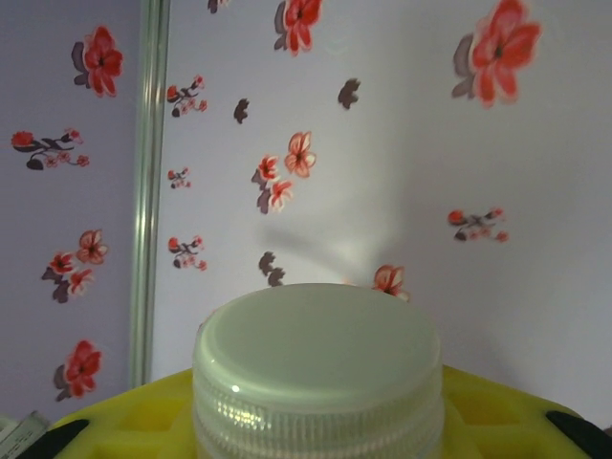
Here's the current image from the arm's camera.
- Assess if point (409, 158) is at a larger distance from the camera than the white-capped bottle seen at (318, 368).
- Yes
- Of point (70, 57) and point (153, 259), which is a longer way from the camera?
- Point (153, 259) is the farther one.
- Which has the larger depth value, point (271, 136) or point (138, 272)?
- Farther: point (138, 272)
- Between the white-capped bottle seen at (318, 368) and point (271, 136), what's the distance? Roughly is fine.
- approx 57cm
